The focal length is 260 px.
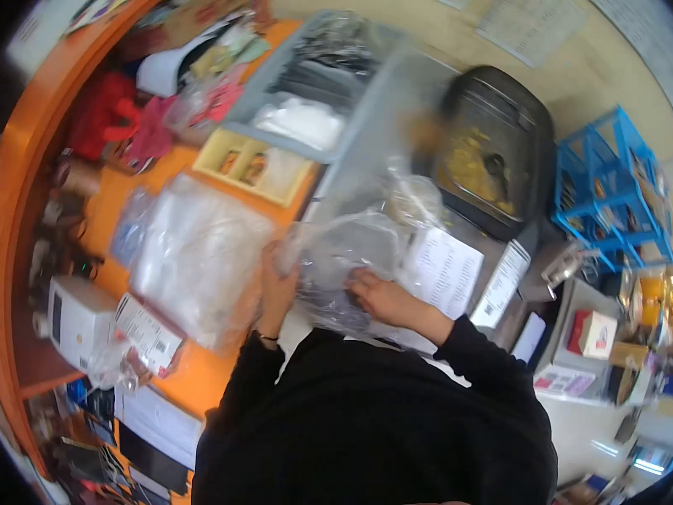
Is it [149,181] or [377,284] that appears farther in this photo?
[149,181]

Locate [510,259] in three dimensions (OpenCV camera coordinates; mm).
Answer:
(416, 18, 524)

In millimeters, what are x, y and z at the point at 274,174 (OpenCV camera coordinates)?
(-121, -150, 477)

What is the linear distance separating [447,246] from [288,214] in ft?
1.08

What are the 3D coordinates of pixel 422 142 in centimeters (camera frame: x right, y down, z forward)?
(19.3, -24.9, 53.0)

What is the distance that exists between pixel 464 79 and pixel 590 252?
62.9 centimetres

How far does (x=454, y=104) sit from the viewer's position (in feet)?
1.78

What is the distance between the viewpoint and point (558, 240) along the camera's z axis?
546 mm

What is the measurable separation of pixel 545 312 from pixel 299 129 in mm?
738

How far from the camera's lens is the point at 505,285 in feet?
1.69

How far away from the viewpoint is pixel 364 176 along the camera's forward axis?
54.0 centimetres

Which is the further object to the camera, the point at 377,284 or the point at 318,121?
the point at 318,121

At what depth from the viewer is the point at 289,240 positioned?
43.3 centimetres

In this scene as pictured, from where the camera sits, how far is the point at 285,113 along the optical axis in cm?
49.3

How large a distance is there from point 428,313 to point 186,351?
507 mm

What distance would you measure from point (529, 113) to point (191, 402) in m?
1.09

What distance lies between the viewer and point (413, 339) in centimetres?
50.1

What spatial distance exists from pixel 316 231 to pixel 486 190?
409 mm

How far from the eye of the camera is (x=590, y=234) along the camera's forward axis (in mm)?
503

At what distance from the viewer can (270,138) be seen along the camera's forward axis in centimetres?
46.6

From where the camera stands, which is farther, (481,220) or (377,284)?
(481,220)
